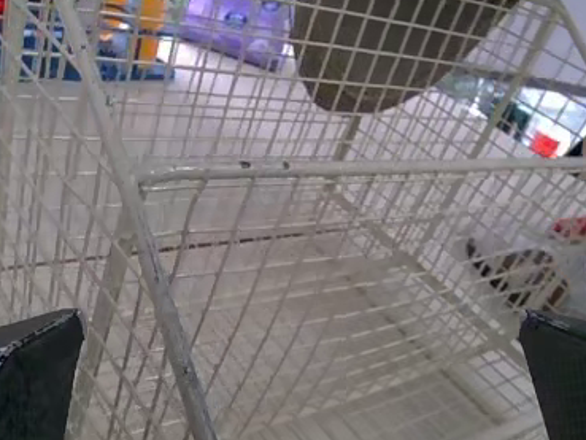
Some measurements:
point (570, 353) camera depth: 9.1 centimetres
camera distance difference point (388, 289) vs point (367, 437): 9.7 centimetres
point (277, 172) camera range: 14.1 centimetres
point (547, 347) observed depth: 9.8 centimetres
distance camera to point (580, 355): 8.8 centimetres
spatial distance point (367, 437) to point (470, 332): 11.1 centimetres
